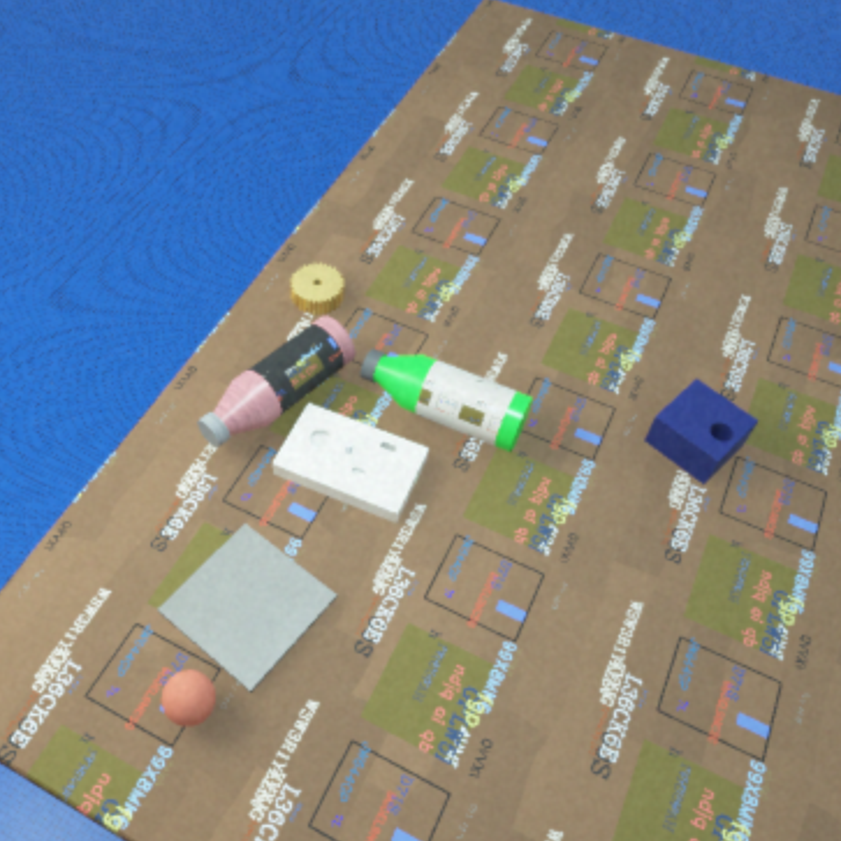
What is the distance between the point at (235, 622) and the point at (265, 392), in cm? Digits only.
20.3
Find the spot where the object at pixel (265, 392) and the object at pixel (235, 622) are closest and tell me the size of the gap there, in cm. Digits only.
7.5
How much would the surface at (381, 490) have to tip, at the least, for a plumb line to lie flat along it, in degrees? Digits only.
89
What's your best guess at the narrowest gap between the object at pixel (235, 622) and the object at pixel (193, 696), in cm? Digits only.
1.9
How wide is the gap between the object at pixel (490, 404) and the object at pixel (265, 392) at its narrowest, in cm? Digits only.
1.6
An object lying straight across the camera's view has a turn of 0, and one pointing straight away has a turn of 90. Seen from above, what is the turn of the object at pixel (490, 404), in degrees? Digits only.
24
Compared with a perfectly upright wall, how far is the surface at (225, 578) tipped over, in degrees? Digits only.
90
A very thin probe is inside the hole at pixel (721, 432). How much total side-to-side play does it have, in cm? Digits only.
2.0
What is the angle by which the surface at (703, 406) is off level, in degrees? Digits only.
0
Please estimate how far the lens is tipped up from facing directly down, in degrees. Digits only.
36
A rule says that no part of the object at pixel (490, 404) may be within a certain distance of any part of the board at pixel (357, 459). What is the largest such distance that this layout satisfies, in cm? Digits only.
2.9
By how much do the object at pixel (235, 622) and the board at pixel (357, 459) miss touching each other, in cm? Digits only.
5.8
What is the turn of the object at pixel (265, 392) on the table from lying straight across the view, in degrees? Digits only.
48
